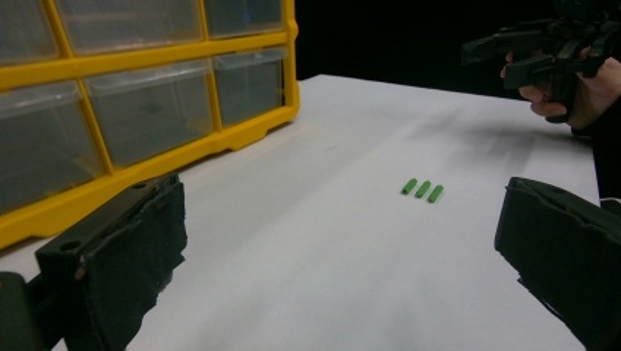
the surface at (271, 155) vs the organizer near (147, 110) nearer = organizer near (147, 110)
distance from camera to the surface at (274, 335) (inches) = 6.7
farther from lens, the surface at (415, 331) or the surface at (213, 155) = surface at (213, 155)
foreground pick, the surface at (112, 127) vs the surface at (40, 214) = surface at (40, 214)
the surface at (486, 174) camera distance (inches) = 12.6
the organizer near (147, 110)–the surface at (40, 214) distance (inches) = 4.5
